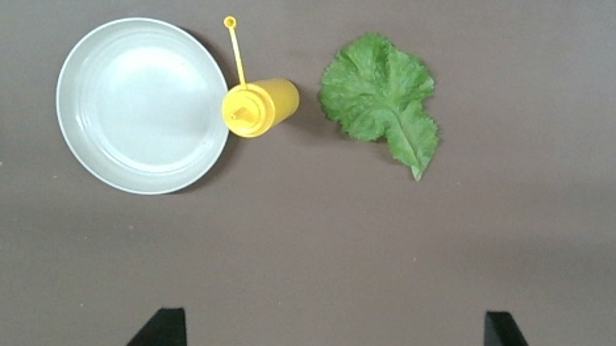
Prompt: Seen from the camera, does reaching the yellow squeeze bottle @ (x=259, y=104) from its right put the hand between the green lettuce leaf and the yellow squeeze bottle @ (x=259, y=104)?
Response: Yes.

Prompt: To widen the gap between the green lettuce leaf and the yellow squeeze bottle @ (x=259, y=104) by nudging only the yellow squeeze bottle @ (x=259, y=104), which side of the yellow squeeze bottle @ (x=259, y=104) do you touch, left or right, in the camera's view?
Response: Right.

